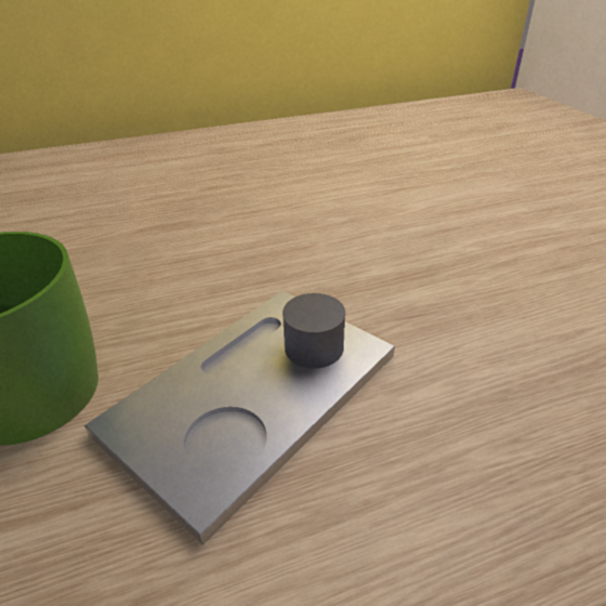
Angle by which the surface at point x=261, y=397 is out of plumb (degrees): 90°
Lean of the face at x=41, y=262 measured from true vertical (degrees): 1°
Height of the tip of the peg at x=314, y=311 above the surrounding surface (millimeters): 28 mm
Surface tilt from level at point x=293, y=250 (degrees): 0°
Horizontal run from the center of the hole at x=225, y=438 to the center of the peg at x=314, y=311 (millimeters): 81 mm
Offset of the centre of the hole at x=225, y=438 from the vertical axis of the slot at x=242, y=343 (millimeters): 71 mm
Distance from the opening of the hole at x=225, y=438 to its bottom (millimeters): 4 mm
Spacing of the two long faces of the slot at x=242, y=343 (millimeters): 14 mm
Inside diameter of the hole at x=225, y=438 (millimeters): 42 mm
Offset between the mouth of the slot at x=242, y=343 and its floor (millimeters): 5 mm
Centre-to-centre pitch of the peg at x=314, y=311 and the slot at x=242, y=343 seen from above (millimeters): 44 mm
